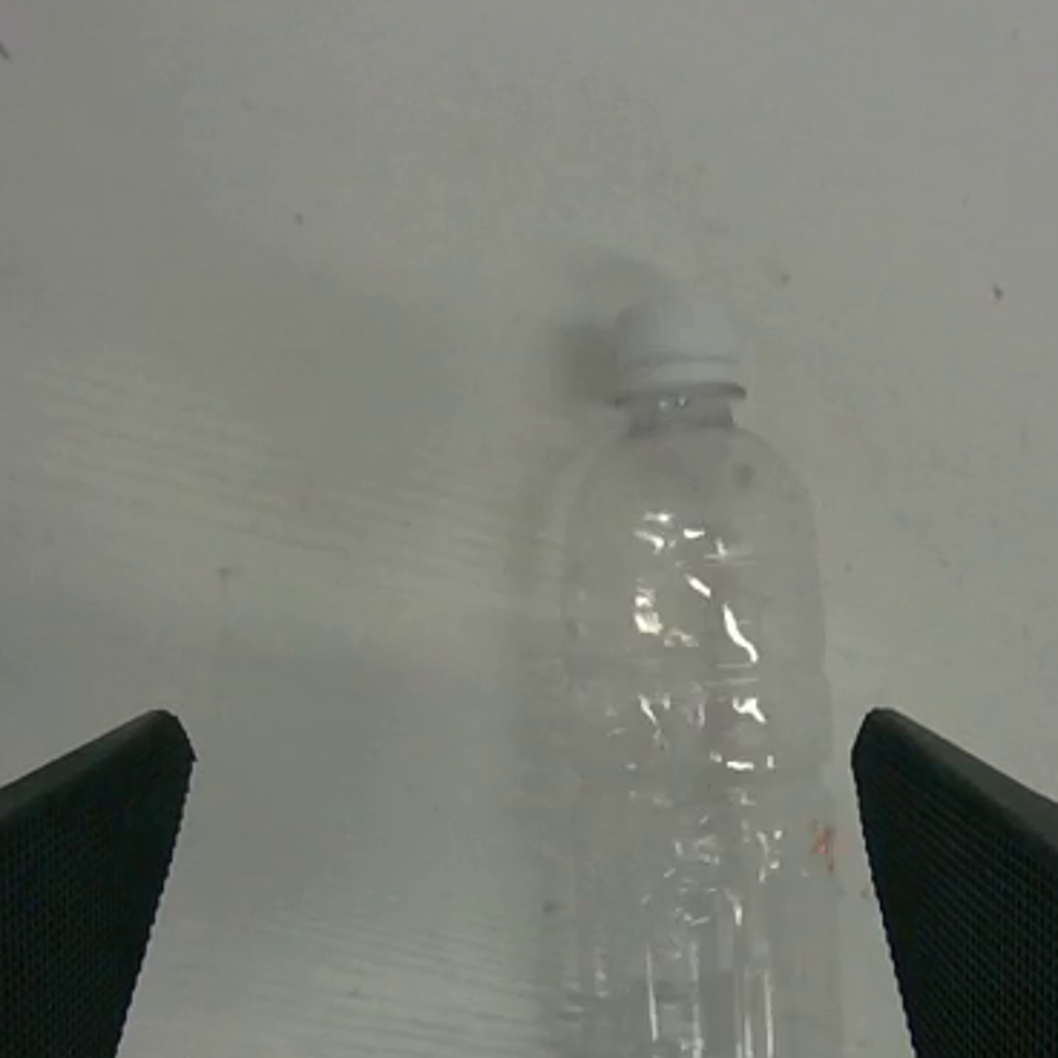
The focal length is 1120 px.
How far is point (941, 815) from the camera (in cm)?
10.8
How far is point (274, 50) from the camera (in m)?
0.282
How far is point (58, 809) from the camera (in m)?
0.126
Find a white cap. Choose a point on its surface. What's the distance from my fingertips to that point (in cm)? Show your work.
Where the fingertips would meet: at (505, 795), depth ≈ 14.8 cm
White cap: at (679, 343), depth ≈ 31.0 cm
Ahead = object depth − fingertip depth = 31.0 − 14.8 = 16.2 cm
Right of the fingertips ≈ 3.9 cm
Down from the fingertips ≈ -9.8 cm
Distance = √(ahead² + right² + down²) = √(16.2² + 3.9² + (-9.8)²) = 19.3 cm
